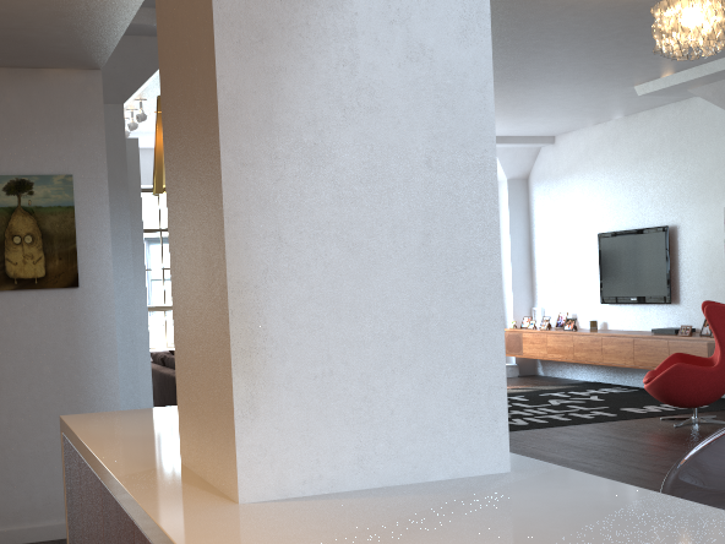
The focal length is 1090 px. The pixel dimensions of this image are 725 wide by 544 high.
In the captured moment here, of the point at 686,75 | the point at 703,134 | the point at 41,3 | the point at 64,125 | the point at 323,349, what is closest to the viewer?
the point at 323,349

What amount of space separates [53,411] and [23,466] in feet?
1.06

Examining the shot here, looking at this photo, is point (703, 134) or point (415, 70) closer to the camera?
point (415, 70)

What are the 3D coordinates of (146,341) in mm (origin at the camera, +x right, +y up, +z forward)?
(-1567, -503, 7861)

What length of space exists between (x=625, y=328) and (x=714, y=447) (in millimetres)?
10098

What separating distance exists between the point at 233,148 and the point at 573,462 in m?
5.70

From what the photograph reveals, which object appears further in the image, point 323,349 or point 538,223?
point 538,223

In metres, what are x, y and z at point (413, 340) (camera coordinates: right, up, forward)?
(0.11, -0.14, 2.25)

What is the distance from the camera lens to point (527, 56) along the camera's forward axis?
856 centimetres

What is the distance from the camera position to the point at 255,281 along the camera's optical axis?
2138 mm

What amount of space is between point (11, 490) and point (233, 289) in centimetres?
406

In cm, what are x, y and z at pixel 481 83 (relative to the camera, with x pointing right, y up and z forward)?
(25, 40, 232)

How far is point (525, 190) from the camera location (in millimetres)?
14132

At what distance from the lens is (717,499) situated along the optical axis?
7.32ft

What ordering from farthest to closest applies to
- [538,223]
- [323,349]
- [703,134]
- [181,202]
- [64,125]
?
[538,223] > [703,134] > [64,125] > [181,202] > [323,349]

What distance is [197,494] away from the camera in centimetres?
224

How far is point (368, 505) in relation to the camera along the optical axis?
2041 millimetres

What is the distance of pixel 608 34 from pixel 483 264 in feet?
19.8

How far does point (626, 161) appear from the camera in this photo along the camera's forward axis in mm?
12070

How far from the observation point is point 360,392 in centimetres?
221

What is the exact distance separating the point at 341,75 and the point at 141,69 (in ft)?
16.8

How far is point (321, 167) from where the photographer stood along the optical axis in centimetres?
219

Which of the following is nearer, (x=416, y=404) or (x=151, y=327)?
(x=416, y=404)
